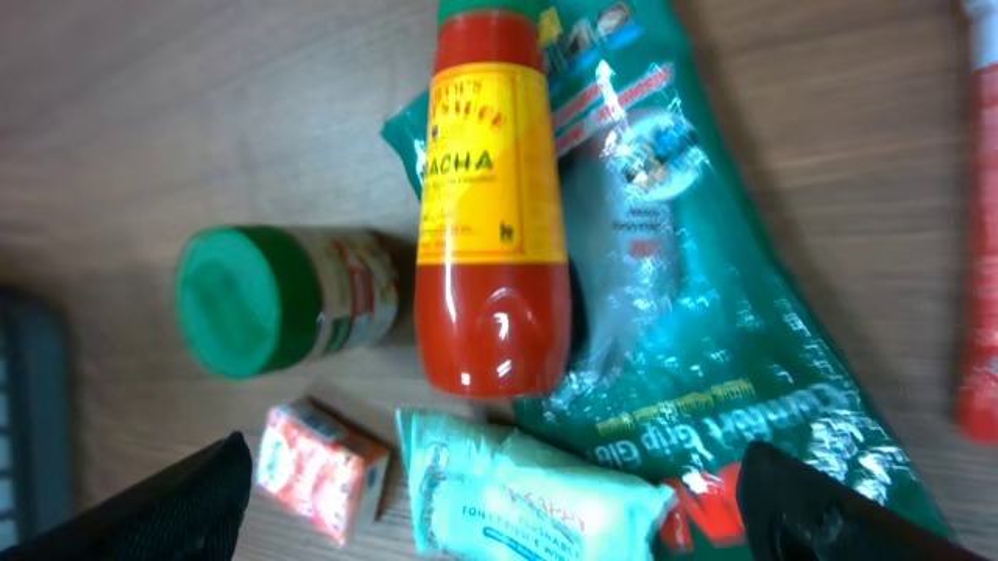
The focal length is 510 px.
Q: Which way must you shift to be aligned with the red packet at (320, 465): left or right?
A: left
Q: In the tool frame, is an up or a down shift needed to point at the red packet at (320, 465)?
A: down
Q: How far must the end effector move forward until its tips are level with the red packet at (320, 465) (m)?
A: 0.130 m
